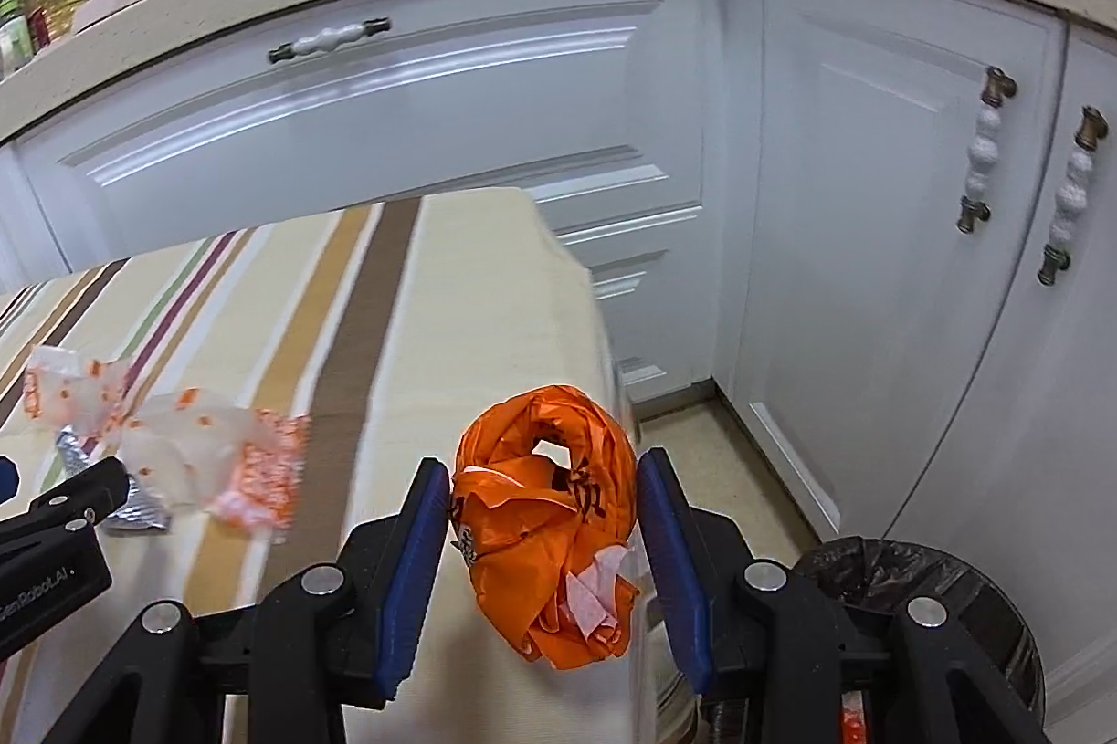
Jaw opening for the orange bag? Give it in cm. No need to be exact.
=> 4
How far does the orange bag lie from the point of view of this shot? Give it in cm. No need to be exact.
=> 10
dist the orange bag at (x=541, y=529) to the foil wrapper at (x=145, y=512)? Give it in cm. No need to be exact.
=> 17
